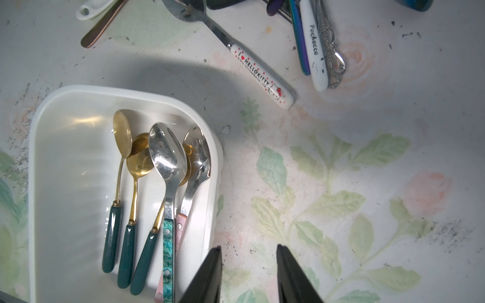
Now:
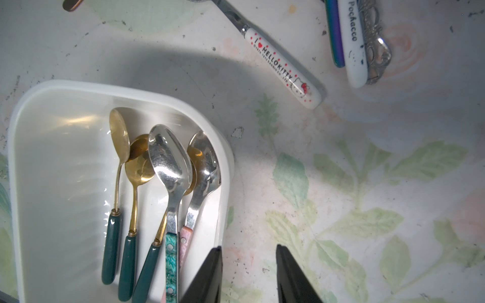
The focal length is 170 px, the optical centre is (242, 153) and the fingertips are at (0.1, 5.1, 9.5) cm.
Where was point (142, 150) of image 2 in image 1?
[142, 147]
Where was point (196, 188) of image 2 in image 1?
[190, 179]
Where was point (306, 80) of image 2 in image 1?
[281, 86]
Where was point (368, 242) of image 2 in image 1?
[339, 220]
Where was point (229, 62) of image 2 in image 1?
[218, 72]
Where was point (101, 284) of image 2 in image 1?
[101, 273]
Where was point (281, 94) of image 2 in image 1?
[261, 97]
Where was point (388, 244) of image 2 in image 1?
[354, 221]
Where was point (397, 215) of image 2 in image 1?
[360, 196]
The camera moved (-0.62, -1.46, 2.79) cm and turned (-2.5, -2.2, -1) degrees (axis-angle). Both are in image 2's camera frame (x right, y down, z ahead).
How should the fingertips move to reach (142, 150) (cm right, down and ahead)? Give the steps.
Match in image 1: (142, 147)
Lens distortion: small
Corrected for the turn = (142, 147) rotated by (2.5, 2.2, 1) degrees = (151, 138)
Parallax in y = 138 - 150 = -12 px
Pixels from centre = 138 - 153 = -15 px
Depth = (focal length * move down - pixels from centre * move ahead) / parallax = (170 * (-1.46) - (-15) * 2.79) / (-12) = (-248.2 - (-41.85)) / (-12) = -206.35 / (-12) = 17.2 cm
Right of the camera = (x - centre x) * depth / focal length = (142 - 242) * 17.2 / 170 = -10.1 cm
Down from the camera = (y - centre y) * depth / focal length = (150 - 153) * 17.2 / 170 = -0.3 cm
From the fingertips = (right, down, depth) - fingertips = (-10.1, -0.3, 17.2) - (0.1, 5.1, 9.5) = (-10.2, -5.4, 7.7) cm
Would the fingertips close on that exact spot? no
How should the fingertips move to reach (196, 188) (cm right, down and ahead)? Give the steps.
Match in image 1: (190, 179)
Lens distortion: small
Corrected for the turn = (190, 179) rotated by (2.5, 2.2, 1) degrees = (197, 170)
Parallax in y = 170 - 188 = -18 px
Pixels from centre = 170 - 153 = 17 px
Depth = (focal length * move down - pixels from centre * move ahead) / parallax = (170 * (-1.46) - 17 * 2.79) / (-18) = (-248.2 - 47.43) / (-18) = -295.63 / (-18) = 16.4 cm
Right of the camera ~ -4.4 cm
Down from the camera ~ 3.1 cm
From the fingertips = (right, down, depth) - fingertips = (-4.4, 3.1, 16.4) - (0.1, 5.1, 9.5) = (-4.5, -2.0, 6.9) cm
Would the fingertips close on that exact spot? no
